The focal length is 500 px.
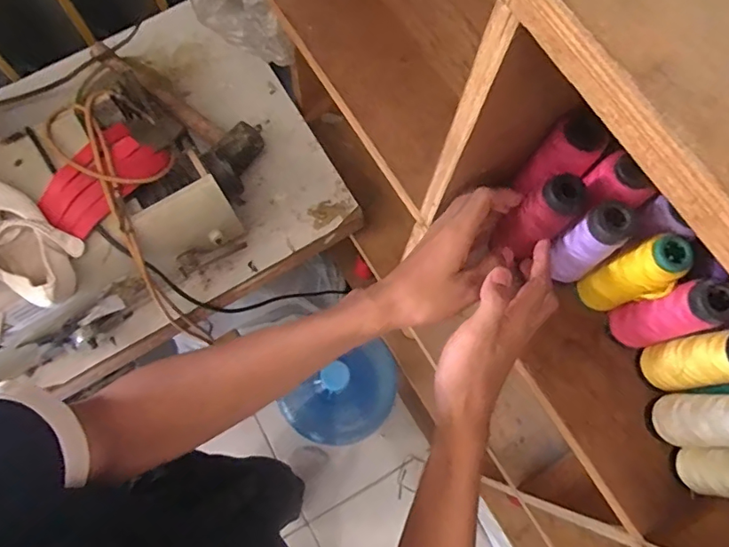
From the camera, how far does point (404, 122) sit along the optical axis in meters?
0.51

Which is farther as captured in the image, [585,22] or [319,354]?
[319,354]

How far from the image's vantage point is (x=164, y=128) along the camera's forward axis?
0.75 m

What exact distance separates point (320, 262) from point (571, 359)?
0.44 metres

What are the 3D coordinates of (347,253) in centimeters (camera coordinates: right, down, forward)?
(-2.8, -3.3, 82.1)

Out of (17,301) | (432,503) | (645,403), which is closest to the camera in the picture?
(432,503)

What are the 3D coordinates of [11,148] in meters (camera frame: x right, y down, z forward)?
(-0.442, -0.156, 0.622)

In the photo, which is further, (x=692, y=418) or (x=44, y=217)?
(x=44, y=217)

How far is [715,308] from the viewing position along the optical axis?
360 mm

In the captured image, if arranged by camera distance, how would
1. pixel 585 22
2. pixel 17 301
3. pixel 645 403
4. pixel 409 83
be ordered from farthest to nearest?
pixel 17 301, pixel 409 83, pixel 645 403, pixel 585 22

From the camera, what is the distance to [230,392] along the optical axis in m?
0.38

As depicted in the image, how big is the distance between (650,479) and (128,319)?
65.9cm

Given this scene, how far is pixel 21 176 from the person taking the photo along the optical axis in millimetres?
627

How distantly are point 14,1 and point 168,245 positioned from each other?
86.3cm

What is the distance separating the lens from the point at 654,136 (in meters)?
0.20

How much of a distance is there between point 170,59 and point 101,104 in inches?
8.47

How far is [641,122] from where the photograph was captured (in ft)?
0.68

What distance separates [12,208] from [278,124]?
381 millimetres

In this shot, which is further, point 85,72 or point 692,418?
point 85,72

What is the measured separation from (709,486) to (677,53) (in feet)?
1.13

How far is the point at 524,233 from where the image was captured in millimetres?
412

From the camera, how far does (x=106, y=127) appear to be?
67.2 cm

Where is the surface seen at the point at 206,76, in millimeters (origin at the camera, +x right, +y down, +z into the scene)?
(-258, -321, 816)
